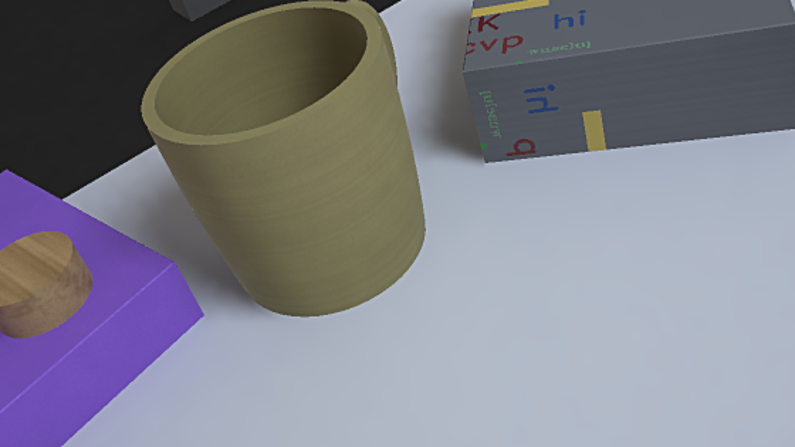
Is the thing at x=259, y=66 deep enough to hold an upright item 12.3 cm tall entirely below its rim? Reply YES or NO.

NO.

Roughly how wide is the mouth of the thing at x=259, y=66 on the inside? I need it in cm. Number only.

7.0

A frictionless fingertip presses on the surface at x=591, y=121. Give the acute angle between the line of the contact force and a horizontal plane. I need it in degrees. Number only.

0

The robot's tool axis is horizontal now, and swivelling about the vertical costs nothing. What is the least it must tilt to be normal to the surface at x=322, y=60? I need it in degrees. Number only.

1

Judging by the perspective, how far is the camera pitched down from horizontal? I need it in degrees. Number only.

40

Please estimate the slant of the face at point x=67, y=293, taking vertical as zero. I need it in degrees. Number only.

0

